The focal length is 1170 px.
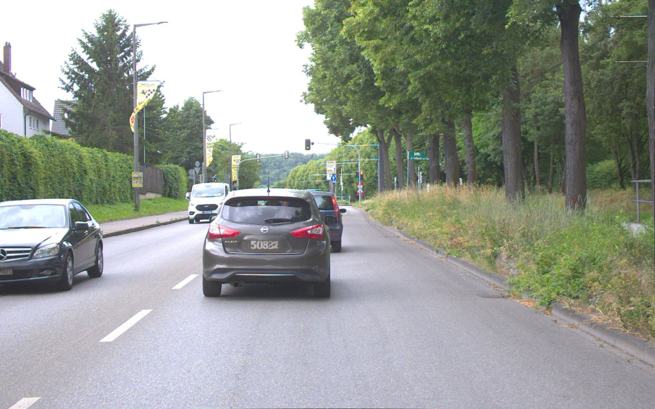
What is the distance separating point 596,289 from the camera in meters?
14.1

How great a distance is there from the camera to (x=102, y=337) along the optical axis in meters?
12.1

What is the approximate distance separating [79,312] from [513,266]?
848 centimetres

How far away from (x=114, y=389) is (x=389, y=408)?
2.16m

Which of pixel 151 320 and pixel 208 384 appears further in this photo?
pixel 151 320

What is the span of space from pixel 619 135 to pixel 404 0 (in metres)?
46.2

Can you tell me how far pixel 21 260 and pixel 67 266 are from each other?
0.69 meters

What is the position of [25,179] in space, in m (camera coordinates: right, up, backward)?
(-11.76, 0.82, -45.90)

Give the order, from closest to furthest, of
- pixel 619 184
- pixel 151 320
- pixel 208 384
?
pixel 208 384
pixel 151 320
pixel 619 184

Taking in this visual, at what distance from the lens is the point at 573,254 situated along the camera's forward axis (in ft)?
53.1

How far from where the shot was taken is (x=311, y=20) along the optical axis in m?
51.2

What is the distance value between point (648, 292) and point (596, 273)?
2.91 metres

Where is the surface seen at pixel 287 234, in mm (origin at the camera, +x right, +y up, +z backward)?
(-496, -442, -15308)

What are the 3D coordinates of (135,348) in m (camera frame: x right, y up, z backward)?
(-1.81, -1.41, -11.17)

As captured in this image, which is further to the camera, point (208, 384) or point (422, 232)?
point (422, 232)

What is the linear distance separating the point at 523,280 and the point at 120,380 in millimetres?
9489

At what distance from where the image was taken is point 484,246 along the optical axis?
2356 centimetres

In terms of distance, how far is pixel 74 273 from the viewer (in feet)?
59.3

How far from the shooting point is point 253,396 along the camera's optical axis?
8633 millimetres

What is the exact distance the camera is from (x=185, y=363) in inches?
399

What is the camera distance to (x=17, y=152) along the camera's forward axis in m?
44.8

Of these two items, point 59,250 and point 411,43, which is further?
point 411,43

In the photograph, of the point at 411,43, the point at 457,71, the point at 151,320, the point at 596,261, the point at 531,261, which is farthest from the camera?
the point at 411,43
